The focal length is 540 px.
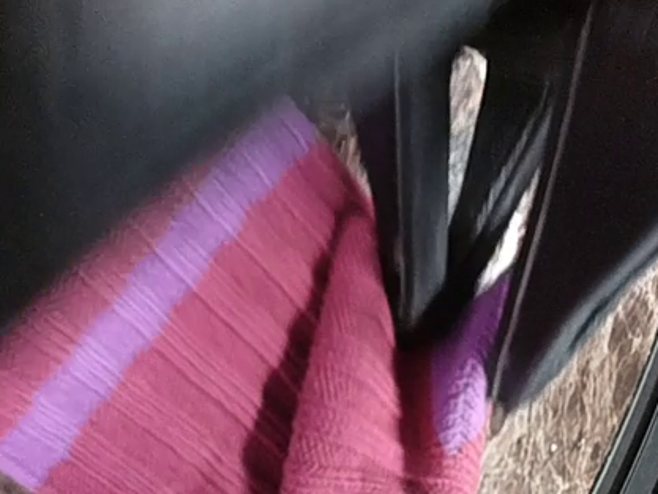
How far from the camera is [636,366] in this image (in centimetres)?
16.3

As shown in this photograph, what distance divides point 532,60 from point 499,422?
0.298ft

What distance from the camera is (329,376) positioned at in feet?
0.311

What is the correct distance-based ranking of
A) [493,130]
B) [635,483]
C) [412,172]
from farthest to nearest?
[635,483], [493,130], [412,172]

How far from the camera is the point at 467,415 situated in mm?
91

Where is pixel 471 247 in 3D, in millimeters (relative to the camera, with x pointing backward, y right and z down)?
(-108, 29, 0)

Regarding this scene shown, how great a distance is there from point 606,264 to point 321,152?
2.74 inches

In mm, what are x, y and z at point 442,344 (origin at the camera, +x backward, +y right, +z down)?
(-104, 22, 19)

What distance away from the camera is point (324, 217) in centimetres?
11.2

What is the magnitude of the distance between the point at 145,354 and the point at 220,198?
33 millimetres

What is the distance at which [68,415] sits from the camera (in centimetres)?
8.7

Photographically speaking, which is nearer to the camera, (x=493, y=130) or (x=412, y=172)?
(x=412, y=172)

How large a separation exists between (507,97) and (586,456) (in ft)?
0.378

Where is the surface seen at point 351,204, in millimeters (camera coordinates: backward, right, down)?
(-115, 5, -9)

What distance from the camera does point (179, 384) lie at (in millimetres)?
95

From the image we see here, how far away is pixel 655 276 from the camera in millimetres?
171

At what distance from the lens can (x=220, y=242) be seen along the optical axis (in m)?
0.103

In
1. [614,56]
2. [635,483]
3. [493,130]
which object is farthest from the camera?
[635,483]

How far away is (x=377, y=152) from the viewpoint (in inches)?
3.37

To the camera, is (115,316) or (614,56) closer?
(614,56)

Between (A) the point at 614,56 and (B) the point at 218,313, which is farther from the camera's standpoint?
(B) the point at 218,313

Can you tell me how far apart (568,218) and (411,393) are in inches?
2.04
